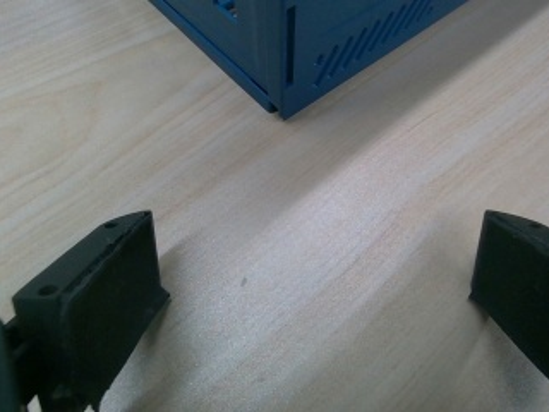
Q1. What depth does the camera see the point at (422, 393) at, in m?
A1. In camera coordinates, the point at (422, 393) has a depth of 0.090 meters.

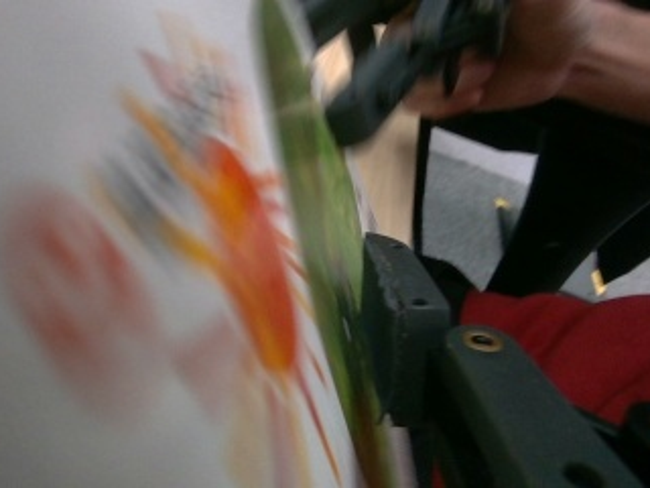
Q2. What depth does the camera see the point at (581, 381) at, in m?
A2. In camera coordinates, the point at (581, 381) has a depth of 0.249 meters.

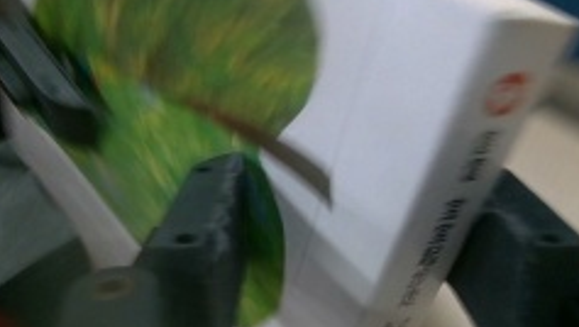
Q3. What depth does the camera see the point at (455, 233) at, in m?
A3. In camera coordinates, the point at (455, 233) has a depth of 0.081 meters.

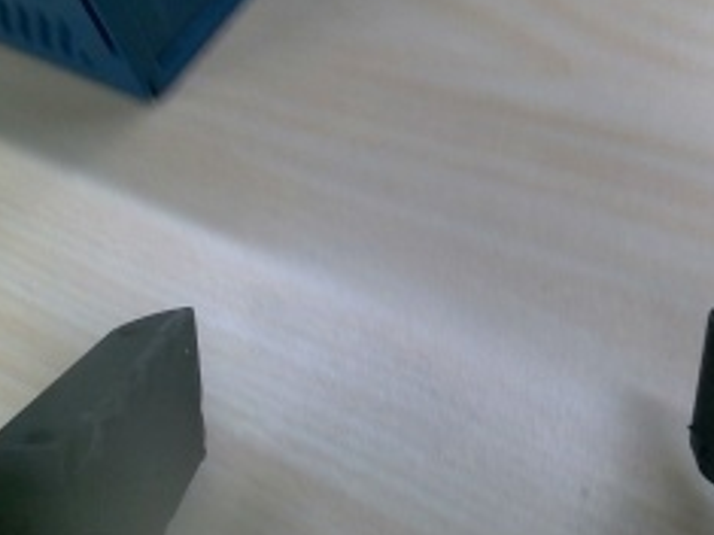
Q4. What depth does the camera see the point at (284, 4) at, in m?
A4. In camera coordinates, the point at (284, 4) has a depth of 0.167 meters.

